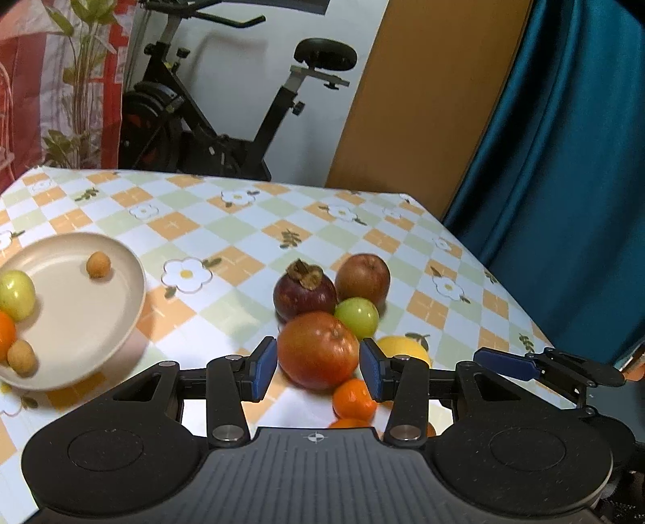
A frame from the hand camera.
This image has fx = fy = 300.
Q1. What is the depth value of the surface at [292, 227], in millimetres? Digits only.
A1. 436

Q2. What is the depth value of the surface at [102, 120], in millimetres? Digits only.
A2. 786

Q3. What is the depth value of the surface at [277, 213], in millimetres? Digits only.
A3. 456

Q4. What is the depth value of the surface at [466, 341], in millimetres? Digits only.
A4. 342

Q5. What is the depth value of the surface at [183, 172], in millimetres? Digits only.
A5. 1134

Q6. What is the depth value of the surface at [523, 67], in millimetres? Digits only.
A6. 448

